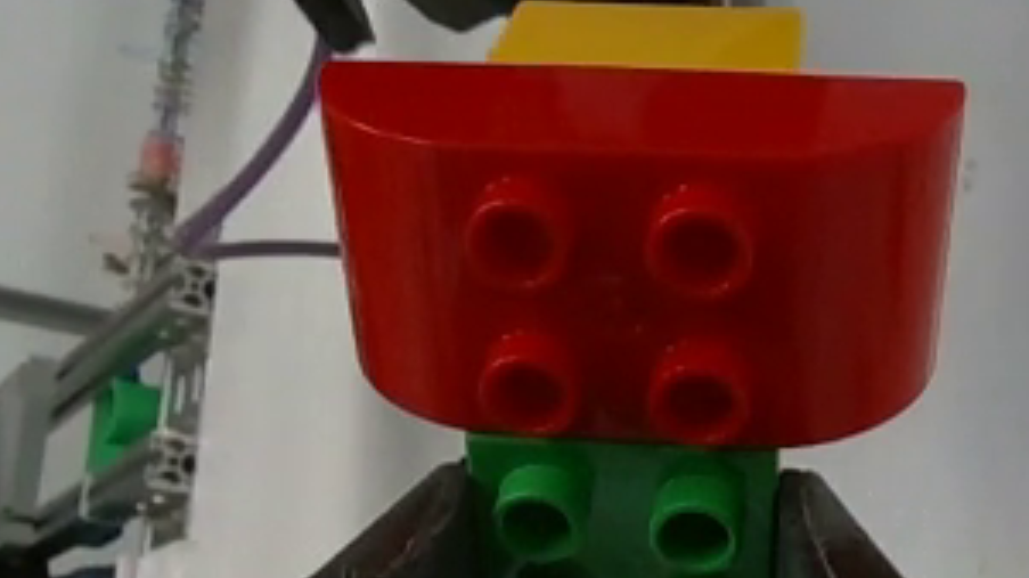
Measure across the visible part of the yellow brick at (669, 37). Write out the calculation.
Actual size ≈ 3.2 cm
Edges: (501, 32), (802, 41)
Apparent size = √((802 − 501)² + (41 − 32)²) = 301 px
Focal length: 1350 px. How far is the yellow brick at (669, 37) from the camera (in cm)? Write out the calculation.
Distance = focal length × actual size ÷ apparent size = 1350 × 3.2 ÷ 301 = 14.4 cm
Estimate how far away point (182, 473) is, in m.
0.845
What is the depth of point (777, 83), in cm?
12.4
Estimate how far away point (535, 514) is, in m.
0.140
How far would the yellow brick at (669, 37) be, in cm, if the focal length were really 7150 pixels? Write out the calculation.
Distance = focal length × actual size ÷ apparent size = 7150 × 3.2 ÷ 301 = 76.0 cm
